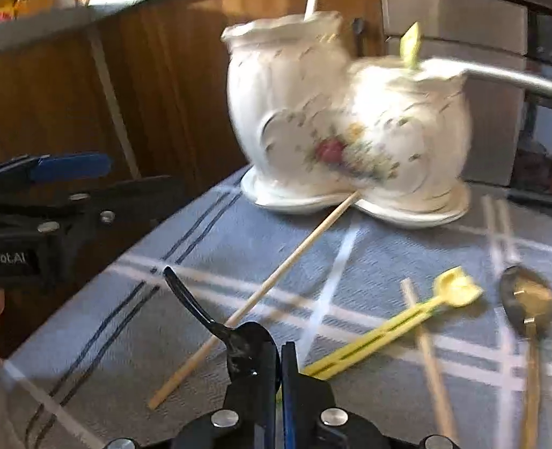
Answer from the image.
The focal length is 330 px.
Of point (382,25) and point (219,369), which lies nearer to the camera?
point (219,369)
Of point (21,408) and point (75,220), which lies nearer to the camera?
point (75,220)
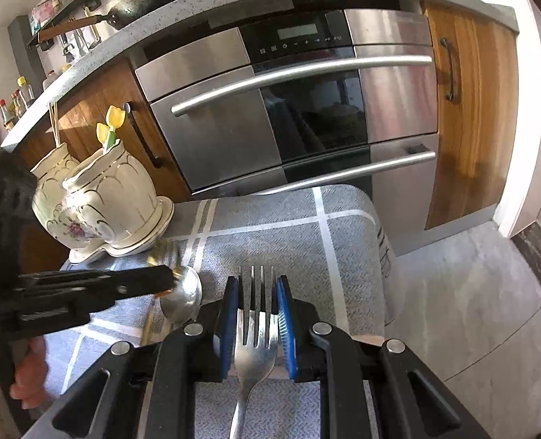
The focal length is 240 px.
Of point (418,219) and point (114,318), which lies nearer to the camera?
point (114,318)
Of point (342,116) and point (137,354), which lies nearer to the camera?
point (137,354)
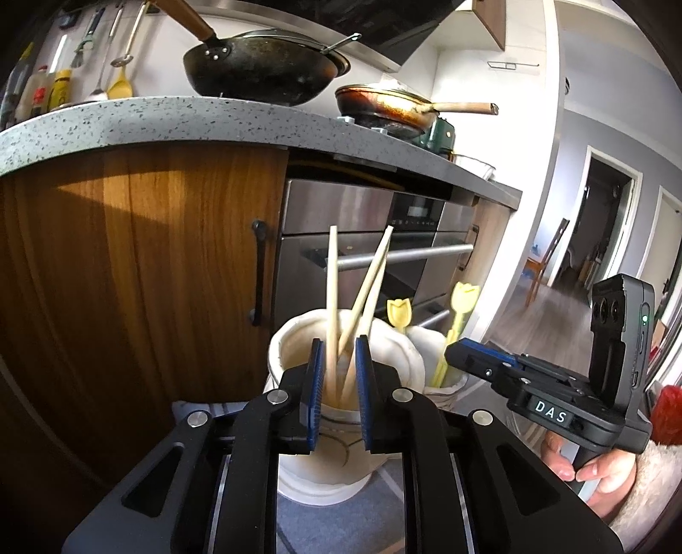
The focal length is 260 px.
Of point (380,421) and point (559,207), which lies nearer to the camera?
point (380,421)
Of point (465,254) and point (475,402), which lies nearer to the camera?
point (475,402)
